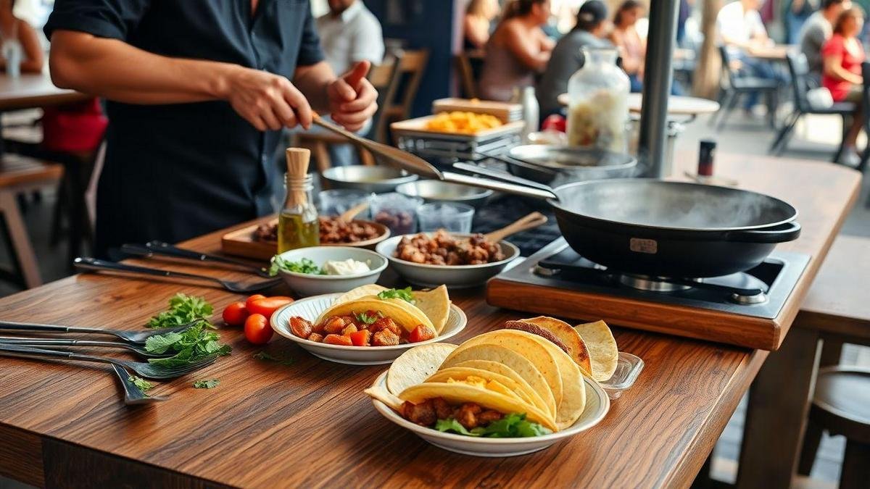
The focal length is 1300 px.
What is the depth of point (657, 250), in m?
1.373
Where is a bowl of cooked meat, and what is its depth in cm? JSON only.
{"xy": [446, 258], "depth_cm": 156.6}
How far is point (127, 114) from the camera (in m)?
1.921
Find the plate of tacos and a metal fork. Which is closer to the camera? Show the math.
Plate of tacos: at (503, 388), depth ≈ 112.3 cm
Metal fork: at (170, 274), depth ≈ 158.8 cm
Comparison: 112.3 < 158.8
Answer: plate of tacos
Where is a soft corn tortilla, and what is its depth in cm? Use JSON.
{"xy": [475, 398], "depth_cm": 111.5}
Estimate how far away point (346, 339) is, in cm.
128.0
